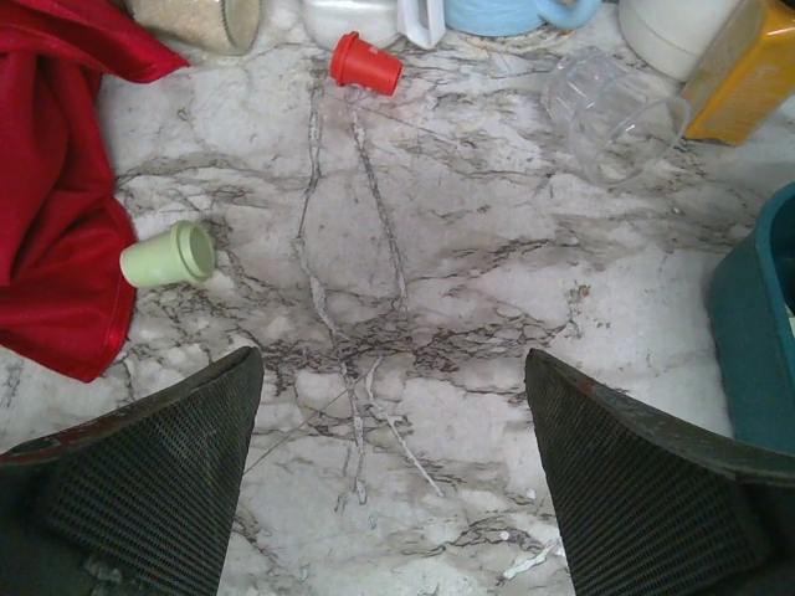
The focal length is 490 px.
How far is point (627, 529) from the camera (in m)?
0.080
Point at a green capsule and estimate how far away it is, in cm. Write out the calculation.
Location: (168, 253)
Edges: (166, 231), (170, 283)
Size in the image = sqrt((170 - 166)**2 + (283 - 231)**2) = 52 px
Physical size ~ 2.8 cm
Distance from the camera = focal length * physical size / size in the image = 490 * 2.8 / 52 = 26.4 cm
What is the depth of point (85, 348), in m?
0.264
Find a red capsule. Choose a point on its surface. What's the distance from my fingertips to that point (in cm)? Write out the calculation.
Where the fingertips would meet: at (376, 358), depth ~ 15.0 cm
Red capsule: at (365, 62), depth ~ 31.9 cm
Forward = object depth - fingertip depth = 31.9 - 15.0 = 16.9 cm
Right of the fingertips ~ -1.4 cm
Down from the fingertips ~ -17.4 cm
Straight-line distance = sqrt(forward**2 + right**2 + down**2) = sqrt(16.9**2 + (-1.4)**2 + (-17.4)**2) = 24.3 cm
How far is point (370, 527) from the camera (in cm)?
23.6
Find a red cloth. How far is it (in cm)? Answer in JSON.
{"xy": [50, 186], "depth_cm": 25.8}
